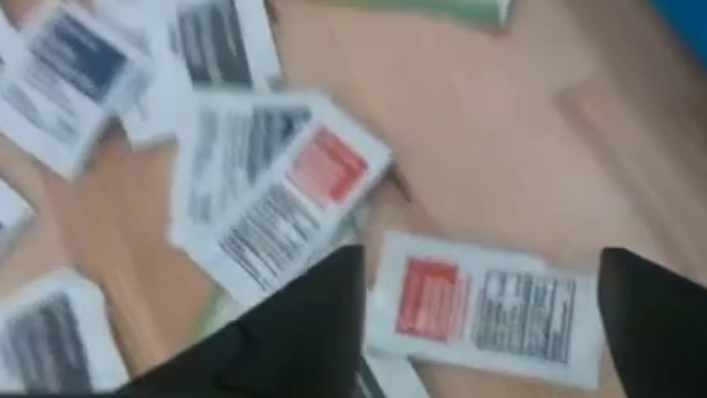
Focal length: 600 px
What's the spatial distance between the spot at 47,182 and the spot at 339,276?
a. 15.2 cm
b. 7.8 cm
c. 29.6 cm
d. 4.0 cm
a. 15.2 cm
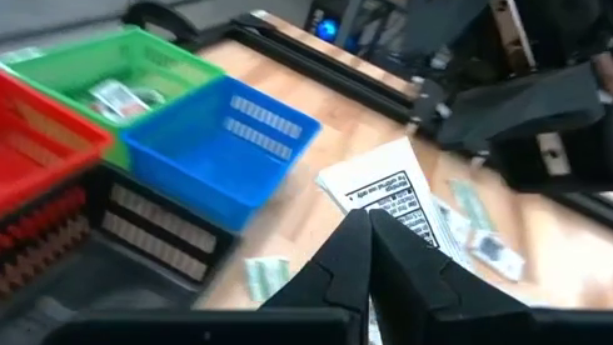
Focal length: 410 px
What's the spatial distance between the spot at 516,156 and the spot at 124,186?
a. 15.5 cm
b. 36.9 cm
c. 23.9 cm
c. 23.9 cm
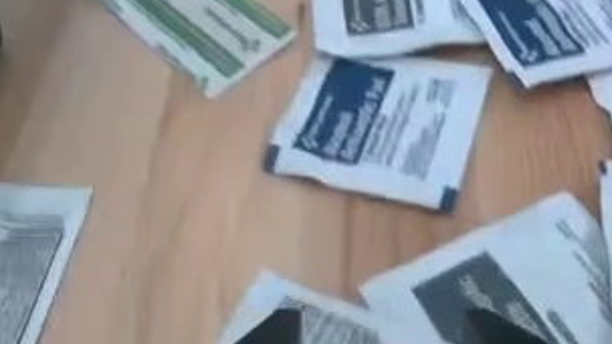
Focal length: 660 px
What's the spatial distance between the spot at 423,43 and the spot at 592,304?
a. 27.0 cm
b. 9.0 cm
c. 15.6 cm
b. 9.0 cm
